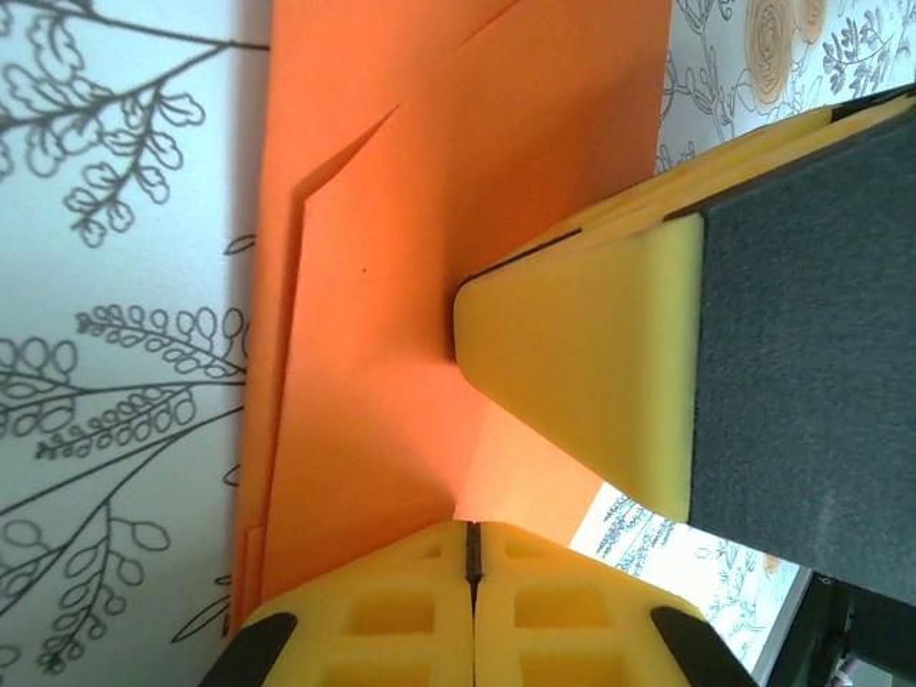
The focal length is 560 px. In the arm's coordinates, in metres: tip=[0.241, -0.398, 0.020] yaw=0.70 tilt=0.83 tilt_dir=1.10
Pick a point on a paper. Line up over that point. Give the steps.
Paper: pixel (431, 216)
Where the gripper would land: (462, 542)
Error right in the picture ≈ -0.007 m
Error up in the picture ≈ 0.054 m
Picture right, in the arm's axes = (cos(yaw), sin(yaw)) = (cos(0.70), sin(0.70)) = (0.765, 0.644)
Picture up, in the arm's axes = (-sin(yaw), cos(yaw)) = (-0.644, 0.765)
Move = error right × picture right + error up × picture up = -0.007 × (0.765, 0.644) + 0.054 × (-0.644, 0.765) = (-0.040, 0.037) m
Goal = tip + move = (0.241, -0.398) + (-0.040, 0.037) = (0.201, -0.361) m
Distance to move = √((-0.040)² + 0.037²) = 0.054 m
Lined up already (within 0.02 m)? 0.054 ≥ 0.02, so no
